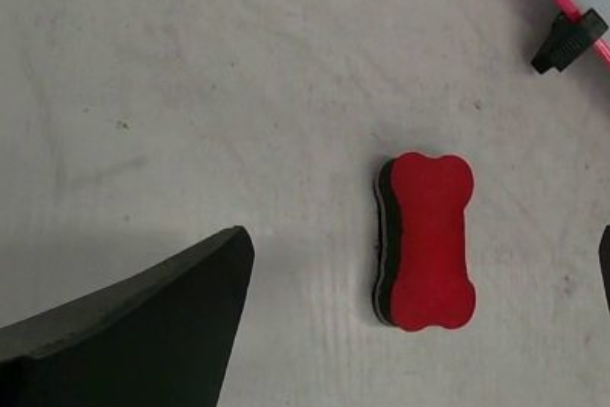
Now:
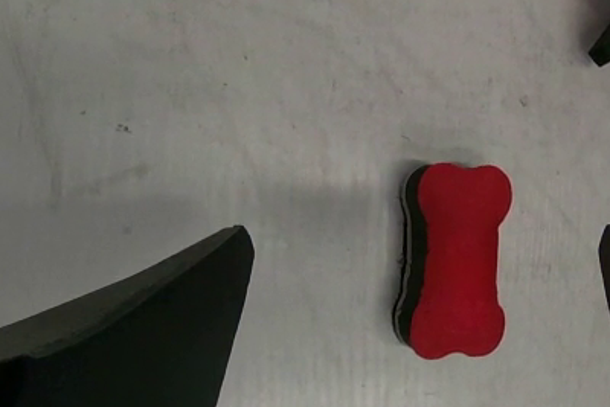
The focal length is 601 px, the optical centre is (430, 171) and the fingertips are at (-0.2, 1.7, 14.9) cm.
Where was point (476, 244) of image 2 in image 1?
[445, 226]
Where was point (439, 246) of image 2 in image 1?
[412, 226]
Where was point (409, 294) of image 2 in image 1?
[387, 274]
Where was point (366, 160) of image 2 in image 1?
[342, 156]
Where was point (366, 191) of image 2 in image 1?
[343, 183]
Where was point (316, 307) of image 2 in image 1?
[302, 290]
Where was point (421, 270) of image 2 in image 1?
[397, 249]
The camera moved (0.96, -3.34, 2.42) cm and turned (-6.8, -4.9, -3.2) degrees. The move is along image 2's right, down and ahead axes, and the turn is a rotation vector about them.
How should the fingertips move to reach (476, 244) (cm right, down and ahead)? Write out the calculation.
Match in image 1: (445, 226)
Lens distortion: small
With the camera's turn undone = (445, 226) rotated by (6.8, 4.9, 3.2) degrees = (495, 157)
Shift in y = 157 - 244 = -87 px
Pixels from centre = 157 - 171 = -14 px
Depth = (focal length · move down - pixels from centre · move ahead) / shift = (601 · (-3.34) - (-14) · 2.42) / (-87) = (-2007.34 - (-33.88)) / (-87) = -1973.46 / (-87) = 22.7 cm
Right of the camera = (x - centre x) · depth / focal length = (476 - 430) · 22.7 / 601 = 1.7 cm
Down from the camera = (y - centre y) · depth / focal length = (244 - 171) · 22.7 / 601 = 2.8 cm
From the fingertips = (right, down, depth) - fingertips = (1.7, 2.8, 22.7) - (-0.2, 1.7, 14.9) = (1.9, 1.1, 7.8) cm
Between the fingers? no
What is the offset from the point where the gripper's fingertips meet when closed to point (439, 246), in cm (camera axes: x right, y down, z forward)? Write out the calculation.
Match in image 1: (412, 226)
Lens distortion: small
With the camera's turn undone = (412, 226) rotated by (6.8, 4.9, 3.2) degrees = (462, 155)
Shift in y = 155 - 246 = -91 px
Pixels from centre = 155 - 171 = -16 px
Depth = (focal length · move down - pixels from centre · move ahead) / shift = (601 · (-3.34) - (-16) · 2.42) / (-91) = (-2007.34 - (-38.72)) / (-91) = -1968.62 / (-91) = 21.6 cm
Right of the camera = (x - centre x) · depth / focal length = (439 - 430) · 21.6 / 601 = 0.3 cm
Down from the camera = (y - centre y) · depth / focal length = (246 - 171) · 21.6 / 601 = 2.7 cm
From the fingertips = (right, down, depth) - fingertips = (0.3, 2.7, 21.6) - (-0.2, 1.7, 14.9) = (0.5, 1.0, 6.7) cm
Between the fingers? no
